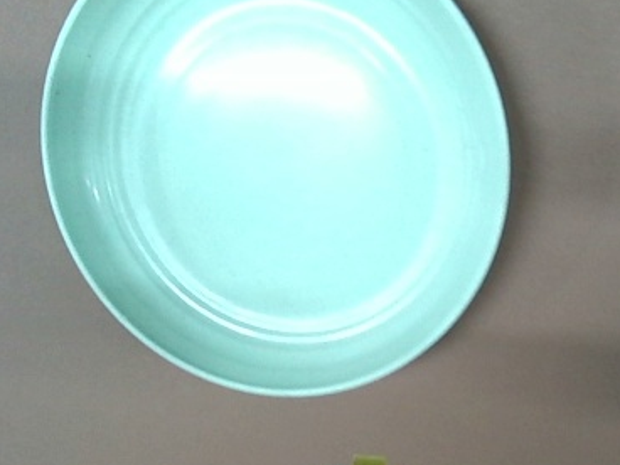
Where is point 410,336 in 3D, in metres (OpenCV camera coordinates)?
(0.043, 0.045, 0.276)

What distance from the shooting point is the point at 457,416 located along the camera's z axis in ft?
0.984

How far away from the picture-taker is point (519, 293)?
10.99 inches

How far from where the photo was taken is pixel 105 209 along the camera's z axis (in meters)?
0.316

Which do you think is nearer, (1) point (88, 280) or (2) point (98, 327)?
(1) point (88, 280)

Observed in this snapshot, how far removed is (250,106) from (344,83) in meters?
0.044

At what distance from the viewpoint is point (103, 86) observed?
303mm

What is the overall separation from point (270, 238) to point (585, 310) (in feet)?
0.476

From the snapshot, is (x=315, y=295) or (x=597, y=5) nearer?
(x=597, y=5)

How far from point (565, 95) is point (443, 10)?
61 mm

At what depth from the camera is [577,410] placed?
282 mm

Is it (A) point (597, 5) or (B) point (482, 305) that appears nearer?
(A) point (597, 5)

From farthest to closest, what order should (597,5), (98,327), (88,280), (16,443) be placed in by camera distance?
(16,443) → (98,327) → (88,280) → (597,5)

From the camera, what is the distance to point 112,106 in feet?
1.006

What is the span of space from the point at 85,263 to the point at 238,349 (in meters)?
0.078

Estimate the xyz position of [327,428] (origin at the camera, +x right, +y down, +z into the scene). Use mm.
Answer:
(9, 98, 322)

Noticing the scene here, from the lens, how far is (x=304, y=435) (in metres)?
0.327

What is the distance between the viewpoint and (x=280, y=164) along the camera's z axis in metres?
0.296

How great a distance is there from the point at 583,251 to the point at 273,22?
0.532 ft

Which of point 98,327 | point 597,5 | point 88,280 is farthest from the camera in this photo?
point 98,327

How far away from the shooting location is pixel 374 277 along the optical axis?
0.956ft

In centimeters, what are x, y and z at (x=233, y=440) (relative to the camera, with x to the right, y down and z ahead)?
(-3.9, 10.8, 34.0)

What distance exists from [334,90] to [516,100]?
76mm
